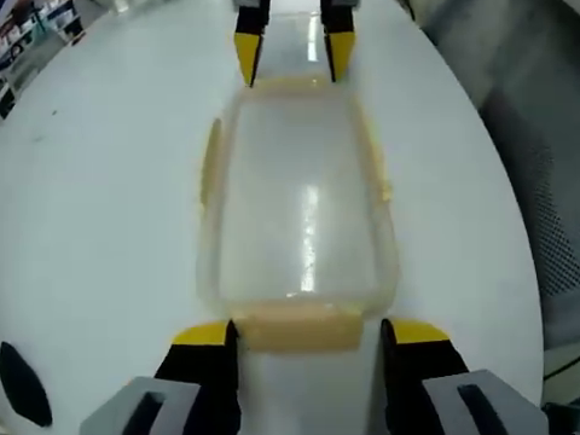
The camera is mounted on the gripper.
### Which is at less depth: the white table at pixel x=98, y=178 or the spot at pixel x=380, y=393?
spot at pixel x=380, y=393

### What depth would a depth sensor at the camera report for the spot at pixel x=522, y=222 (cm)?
13.5

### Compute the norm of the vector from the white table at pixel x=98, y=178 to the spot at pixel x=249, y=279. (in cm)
17.4

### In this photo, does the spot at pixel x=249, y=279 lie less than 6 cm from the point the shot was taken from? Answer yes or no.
No.

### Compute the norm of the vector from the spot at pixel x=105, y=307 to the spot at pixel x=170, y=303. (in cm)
5.8

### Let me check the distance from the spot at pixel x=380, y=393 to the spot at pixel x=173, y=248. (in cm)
14.8

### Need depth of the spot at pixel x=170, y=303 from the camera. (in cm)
13.7

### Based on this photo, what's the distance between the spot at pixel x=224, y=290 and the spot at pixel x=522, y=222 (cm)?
21.7

